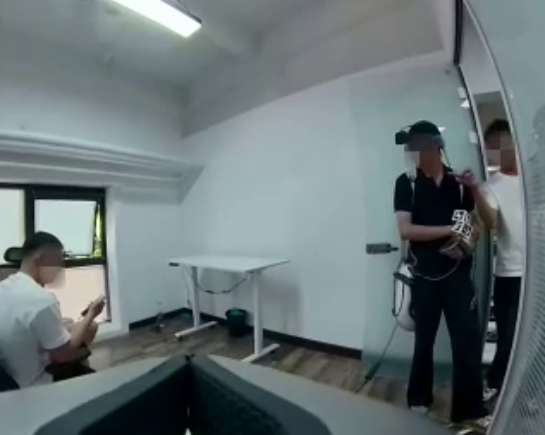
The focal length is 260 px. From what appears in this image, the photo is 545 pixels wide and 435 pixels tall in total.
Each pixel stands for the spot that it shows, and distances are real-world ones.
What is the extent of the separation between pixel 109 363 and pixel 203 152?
2609 mm

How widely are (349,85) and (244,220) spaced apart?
1.646 m

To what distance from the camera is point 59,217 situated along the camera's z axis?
2209 millimetres

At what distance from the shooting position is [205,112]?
3.150 m

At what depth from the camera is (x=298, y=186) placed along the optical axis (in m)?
2.505

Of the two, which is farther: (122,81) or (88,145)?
(122,81)

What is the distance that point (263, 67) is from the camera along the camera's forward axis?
8.868ft

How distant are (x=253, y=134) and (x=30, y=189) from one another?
2.467 m

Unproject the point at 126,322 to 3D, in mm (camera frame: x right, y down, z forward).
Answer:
(-1658, 1253, 2578)

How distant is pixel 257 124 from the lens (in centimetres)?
275.2

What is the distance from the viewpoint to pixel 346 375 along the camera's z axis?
1.901 metres

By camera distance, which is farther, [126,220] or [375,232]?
[126,220]

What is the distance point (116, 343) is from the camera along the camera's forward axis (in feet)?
7.341

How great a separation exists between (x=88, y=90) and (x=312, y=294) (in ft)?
10.268

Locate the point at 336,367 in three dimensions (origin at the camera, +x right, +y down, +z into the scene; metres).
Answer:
(0.579, 1.215, 2.044)

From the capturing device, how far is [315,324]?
238.0 centimetres

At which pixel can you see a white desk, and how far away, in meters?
[229, 267], 2.057 meters

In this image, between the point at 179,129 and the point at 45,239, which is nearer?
the point at 45,239
